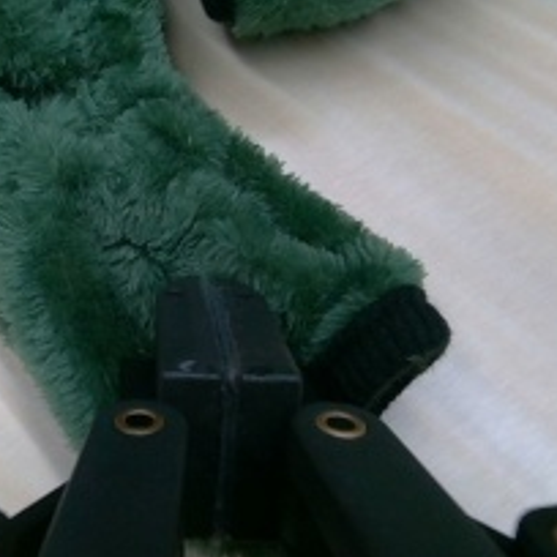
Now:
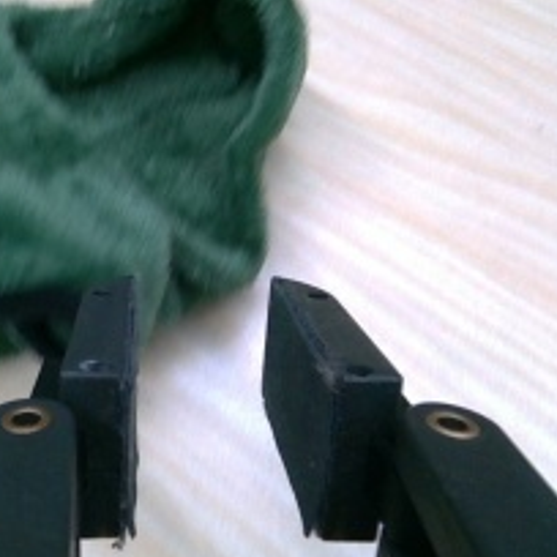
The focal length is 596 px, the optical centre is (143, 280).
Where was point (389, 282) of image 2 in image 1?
out of view
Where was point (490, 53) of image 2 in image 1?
out of view
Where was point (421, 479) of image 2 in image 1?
on the gripper
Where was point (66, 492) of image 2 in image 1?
on the gripper
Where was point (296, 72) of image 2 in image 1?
out of view
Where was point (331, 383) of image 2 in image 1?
on the gripper
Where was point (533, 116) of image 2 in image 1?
out of view
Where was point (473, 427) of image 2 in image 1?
on the gripper
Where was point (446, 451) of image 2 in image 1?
on the gripper
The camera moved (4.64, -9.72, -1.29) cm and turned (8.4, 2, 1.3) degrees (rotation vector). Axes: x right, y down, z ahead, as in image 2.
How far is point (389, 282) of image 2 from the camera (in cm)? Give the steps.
Match in image 1: out of view, so can't triangulate
Estimated depth ≈ 19.0 cm
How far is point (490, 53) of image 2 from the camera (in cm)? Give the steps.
Match in image 1: out of view, so can't triangulate
Estimated depth ≈ 23.7 cm
